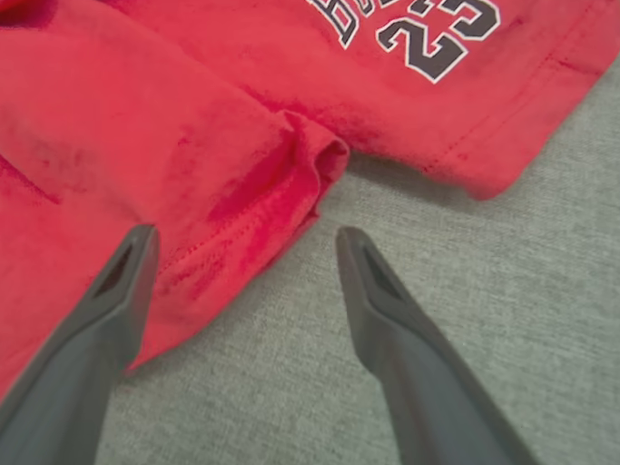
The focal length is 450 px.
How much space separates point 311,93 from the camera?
136mm

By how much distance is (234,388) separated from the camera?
0.398ft

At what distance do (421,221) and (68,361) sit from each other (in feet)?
0.351

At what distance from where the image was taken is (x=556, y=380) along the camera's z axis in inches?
4.85

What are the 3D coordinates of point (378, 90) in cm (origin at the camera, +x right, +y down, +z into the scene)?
(2.1, -4.5, 14.5)

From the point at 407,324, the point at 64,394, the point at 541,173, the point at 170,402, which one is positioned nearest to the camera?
the point at 64,394

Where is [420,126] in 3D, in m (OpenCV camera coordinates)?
(0.032, -0.031, 0.138)

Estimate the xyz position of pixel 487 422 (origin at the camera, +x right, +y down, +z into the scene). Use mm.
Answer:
(24, 26, 69)

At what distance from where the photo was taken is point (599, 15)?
0.172 metres

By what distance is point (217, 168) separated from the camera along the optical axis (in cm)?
12.3

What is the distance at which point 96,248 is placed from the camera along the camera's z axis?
124mm

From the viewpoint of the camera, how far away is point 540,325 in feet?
0.425

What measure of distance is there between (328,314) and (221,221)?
4.0cm

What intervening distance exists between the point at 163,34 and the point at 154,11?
16mm

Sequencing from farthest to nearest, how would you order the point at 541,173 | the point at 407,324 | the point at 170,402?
the point at 541,173, the point at 170,402, the point at 407,324

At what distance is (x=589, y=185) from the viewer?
0.151 metres

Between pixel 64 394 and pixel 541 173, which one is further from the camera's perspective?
pixel 541 173

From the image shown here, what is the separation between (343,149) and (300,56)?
4.0 cm

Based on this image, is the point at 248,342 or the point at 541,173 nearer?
the point at 248,342

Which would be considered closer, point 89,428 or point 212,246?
point 89,428

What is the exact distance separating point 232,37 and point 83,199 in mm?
75

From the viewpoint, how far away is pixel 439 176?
13.6cm

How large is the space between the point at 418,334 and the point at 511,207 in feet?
0.262
